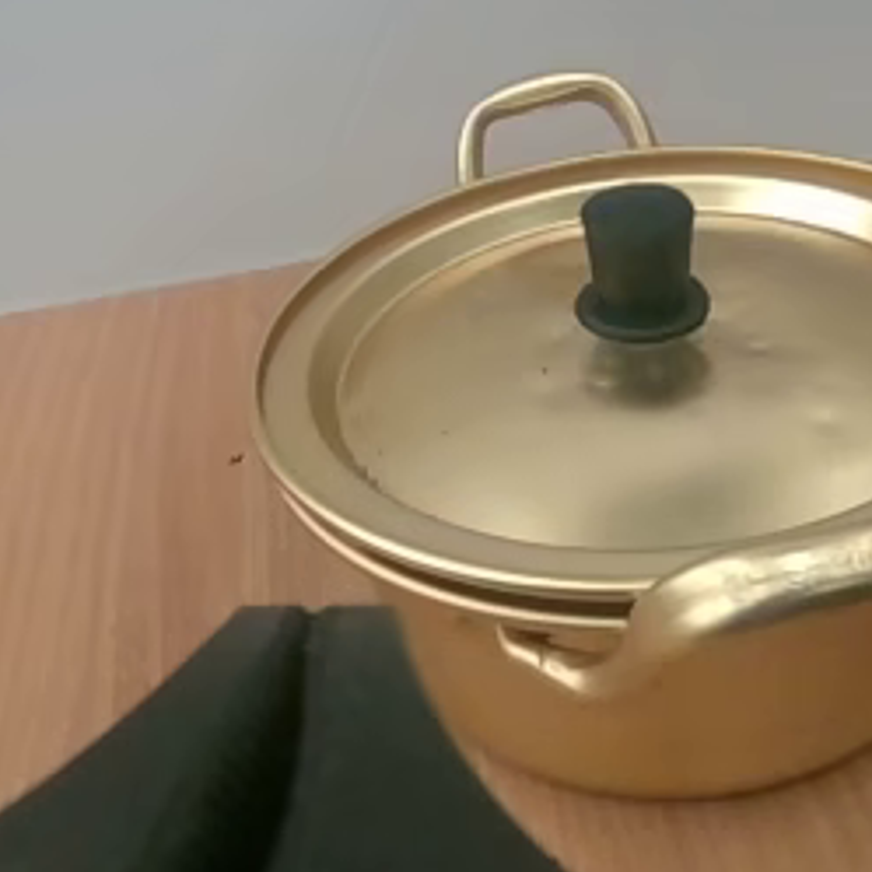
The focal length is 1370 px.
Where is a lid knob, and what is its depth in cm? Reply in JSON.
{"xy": [642, 299], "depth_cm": 27.6}
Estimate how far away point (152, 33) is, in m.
0.452
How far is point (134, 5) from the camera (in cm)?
44.7
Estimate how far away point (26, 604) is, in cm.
35.4
